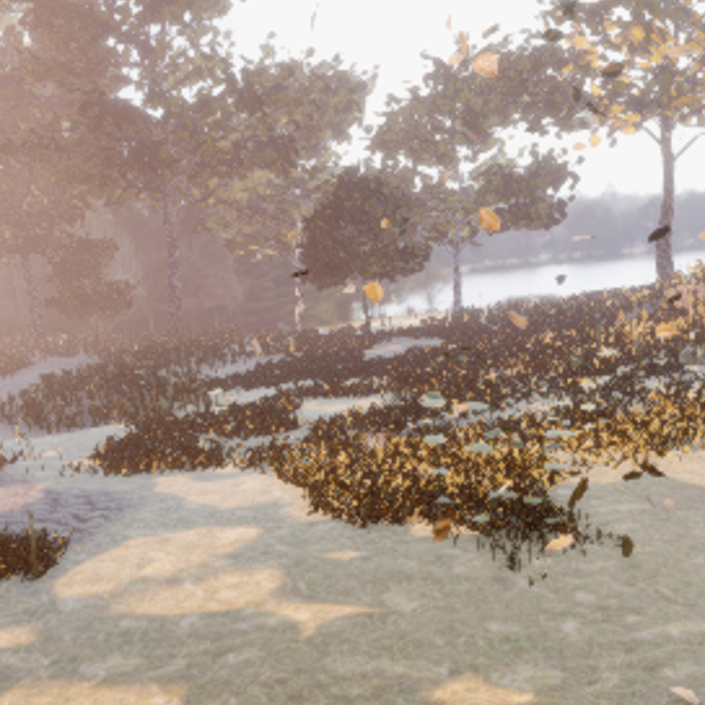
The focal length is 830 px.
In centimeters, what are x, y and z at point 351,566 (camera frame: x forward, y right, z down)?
(1246, -3, 333)

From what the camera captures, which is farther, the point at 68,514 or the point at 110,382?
the point at 110,382

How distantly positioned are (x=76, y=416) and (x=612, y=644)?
25.8 metres

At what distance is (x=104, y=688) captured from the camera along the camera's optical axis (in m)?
9.14

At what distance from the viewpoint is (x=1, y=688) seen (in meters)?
9.33

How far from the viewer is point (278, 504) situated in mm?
16234

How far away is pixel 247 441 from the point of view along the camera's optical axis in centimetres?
2296

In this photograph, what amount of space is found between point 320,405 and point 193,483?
30.7 ft

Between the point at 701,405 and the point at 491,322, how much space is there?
1203 inches

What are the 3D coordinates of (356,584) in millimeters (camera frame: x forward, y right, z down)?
(11705, 43, 3399)

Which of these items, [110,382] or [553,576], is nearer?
[553,576]

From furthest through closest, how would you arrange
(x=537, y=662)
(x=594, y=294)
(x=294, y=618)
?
(x=594, y=294)
(x=294, y=618)
(x=537, y=662)

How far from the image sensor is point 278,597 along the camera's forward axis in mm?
11452

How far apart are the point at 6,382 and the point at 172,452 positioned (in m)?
27.3

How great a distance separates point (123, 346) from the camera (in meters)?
62.4

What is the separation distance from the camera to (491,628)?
32.8 feet

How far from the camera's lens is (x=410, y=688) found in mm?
8664

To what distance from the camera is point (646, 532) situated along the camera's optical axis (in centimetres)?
1331

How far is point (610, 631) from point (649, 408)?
13660mm

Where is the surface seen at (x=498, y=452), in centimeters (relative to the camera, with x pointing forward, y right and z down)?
(1798, 314, 224)

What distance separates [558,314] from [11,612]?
141 ft

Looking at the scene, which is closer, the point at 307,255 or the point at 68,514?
the point at 68,514

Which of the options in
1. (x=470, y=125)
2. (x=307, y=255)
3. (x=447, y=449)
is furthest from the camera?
(x=470, y=125)
